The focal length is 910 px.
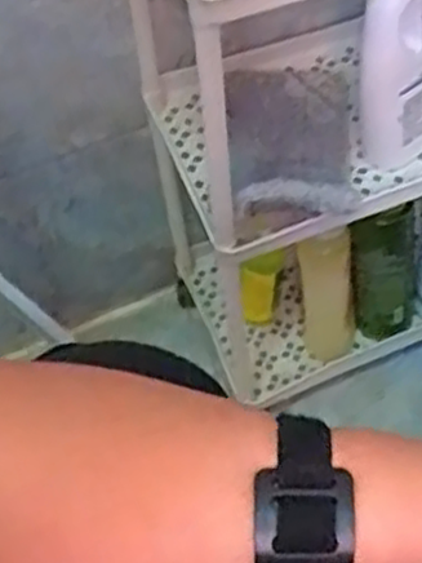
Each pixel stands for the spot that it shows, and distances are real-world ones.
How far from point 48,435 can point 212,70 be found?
26.8cm

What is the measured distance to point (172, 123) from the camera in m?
0.799

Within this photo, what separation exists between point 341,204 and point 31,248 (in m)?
0.347

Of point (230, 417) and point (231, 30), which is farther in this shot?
point (231, 30)

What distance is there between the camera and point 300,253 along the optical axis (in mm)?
871

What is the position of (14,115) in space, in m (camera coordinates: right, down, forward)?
(-0.163, -0.139, 0.768)

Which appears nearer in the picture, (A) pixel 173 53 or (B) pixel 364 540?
(B) pixel 364 540

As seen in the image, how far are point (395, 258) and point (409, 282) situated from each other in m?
0.041

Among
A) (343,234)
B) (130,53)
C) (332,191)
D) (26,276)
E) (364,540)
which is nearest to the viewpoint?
(364,540)

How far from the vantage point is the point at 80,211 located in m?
0.868

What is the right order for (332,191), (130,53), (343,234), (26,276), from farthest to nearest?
(26,276) → (343,234) → (130,53) → (332,191)

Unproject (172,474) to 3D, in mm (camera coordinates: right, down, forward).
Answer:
(-13, 67, 328)

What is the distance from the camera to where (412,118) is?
703mm

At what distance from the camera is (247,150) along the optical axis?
741 mm

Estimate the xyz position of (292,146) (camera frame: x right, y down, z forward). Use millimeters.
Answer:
(68, -113, 755)

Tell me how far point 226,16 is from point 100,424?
249mm

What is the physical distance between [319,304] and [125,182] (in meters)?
0.238

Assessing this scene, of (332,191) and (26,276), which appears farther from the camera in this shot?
(26,276)

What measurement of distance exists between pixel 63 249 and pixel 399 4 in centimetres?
42.5

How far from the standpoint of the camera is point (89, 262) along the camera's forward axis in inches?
36.80

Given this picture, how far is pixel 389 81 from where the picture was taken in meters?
0.670

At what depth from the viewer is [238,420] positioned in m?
0.351

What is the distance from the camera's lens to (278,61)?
32.80 inches
